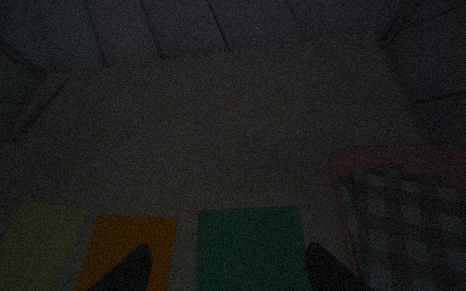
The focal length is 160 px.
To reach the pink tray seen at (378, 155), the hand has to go right.
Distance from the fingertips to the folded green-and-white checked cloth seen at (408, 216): 12.7 inches.
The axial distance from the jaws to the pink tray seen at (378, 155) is 8.5 inches.
